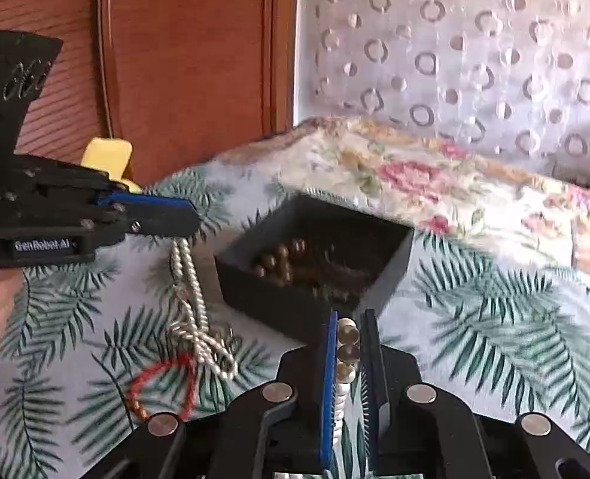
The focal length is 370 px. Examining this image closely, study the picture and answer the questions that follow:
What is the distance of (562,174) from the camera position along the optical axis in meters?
1.64

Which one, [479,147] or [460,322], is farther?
[479,147]

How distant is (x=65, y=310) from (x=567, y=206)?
135.4cm

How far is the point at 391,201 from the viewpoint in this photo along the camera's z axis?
1.02 meters

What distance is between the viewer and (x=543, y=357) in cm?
24.8

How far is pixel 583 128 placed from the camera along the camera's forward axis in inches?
57.23

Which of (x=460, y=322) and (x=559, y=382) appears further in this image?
(x=460, y=322)

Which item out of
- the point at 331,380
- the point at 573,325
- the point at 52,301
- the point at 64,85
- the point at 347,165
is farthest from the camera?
the point at 347,165

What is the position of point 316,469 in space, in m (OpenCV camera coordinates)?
(0.003, 0.049, 0.068)

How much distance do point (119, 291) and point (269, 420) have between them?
324 mm

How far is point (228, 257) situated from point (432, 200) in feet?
2.87

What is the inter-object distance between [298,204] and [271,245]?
0.05m

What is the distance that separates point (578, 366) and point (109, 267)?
47.4 centimetres

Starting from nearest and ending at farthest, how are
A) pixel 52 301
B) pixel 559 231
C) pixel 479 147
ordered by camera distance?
pixel 52 301 < pixel 559 231 < pixel 479 147

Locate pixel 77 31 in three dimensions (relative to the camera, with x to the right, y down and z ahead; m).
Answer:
(-0.593, -0.525, 0.728)

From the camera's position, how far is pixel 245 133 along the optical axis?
142.1 cm

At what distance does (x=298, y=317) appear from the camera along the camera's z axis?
0.891 ft

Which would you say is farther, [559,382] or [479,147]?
[479,147]

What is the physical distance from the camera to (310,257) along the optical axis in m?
0.34

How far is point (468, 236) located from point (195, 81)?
96.5cm

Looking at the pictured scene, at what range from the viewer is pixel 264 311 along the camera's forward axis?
0.29m

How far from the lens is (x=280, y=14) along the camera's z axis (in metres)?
1.27

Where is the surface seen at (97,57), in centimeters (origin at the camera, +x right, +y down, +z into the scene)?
(-55.8, -48.0, 81.2)
